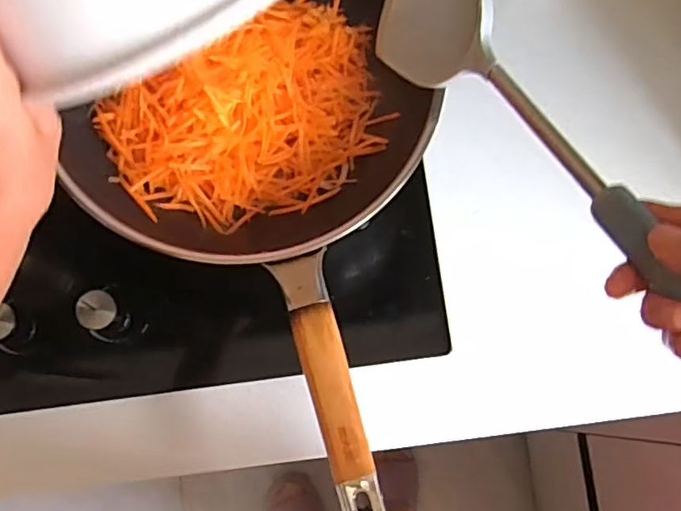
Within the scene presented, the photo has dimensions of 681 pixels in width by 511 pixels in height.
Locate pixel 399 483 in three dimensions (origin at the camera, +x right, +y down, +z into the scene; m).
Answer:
(0.135, 0.521, 1.287)

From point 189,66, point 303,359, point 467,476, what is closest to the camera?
point 303,359

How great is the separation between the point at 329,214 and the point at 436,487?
1.095 meters

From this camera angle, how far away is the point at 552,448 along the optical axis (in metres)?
1.187

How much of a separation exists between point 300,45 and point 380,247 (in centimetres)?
30.8

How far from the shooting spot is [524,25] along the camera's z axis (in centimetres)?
72.1

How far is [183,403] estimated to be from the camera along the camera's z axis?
57.9cm

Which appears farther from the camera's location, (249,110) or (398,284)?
(398,284)

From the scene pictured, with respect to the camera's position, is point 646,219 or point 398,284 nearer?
point 646,219

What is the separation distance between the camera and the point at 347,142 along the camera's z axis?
1.846 feet

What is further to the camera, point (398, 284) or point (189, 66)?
point (398, 284)

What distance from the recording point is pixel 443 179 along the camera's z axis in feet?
2.257

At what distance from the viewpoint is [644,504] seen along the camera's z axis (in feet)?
2.443

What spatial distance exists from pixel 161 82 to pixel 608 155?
0.497 meters

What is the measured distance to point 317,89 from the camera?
565 mm

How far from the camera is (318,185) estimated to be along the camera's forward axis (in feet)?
1.801

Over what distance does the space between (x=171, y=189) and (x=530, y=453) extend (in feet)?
3.417

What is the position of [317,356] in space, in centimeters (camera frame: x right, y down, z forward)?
(-1.6, 7.5, 42.6)

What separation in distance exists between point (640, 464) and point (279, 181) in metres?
0.598

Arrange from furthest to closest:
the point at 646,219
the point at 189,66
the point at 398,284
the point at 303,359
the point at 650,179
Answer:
1. the point at 398,284
2. the point at 650,179
3. the point at 189,66
4. the point at 303,359
5. the point at 646,219

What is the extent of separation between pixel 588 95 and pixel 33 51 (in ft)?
2.002

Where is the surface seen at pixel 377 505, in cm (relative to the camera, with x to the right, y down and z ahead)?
(2.6, 17.5, 39.3)

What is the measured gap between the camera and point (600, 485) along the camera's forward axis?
2.955 feet
